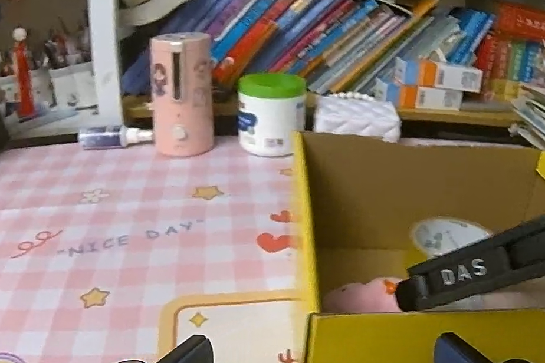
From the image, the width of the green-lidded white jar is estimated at 3.5 inches.
